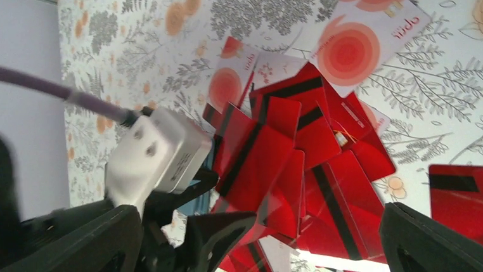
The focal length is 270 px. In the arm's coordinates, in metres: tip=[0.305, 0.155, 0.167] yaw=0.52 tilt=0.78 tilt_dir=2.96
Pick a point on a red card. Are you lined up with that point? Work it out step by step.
Red card: pixel (457, 199)
Spot straight below the gripper: (383, 168)
Offset right in the picture ≈ 0.048 m
Offset up in the picture ≈ -0.018 m
Picture right, in the arm's axes = (cos(yaw), sin(yaw)) = (cos(0.52), sin(0.52)) = (0.868, 0.497)
Picture up, in the arm's axes = (-sin(yaw), cos(yaw)) = (-0.497, 0.868)
Move = offset right × picture right + offset up × picture up = 0.048 × (0.868, 0.497) + (-0.018) × (-0.497, 0.868) = (0.051, 0.008) m
Goal = tip + move = (0.305, 0.155) + (0.051, 0.008) = (0.356, 0.163) m
Distance to move = √(0.051² + 0.008²) = 0.052 m
Lined up (within 0.02 m)? 0.052 ≥ 0.02, so no
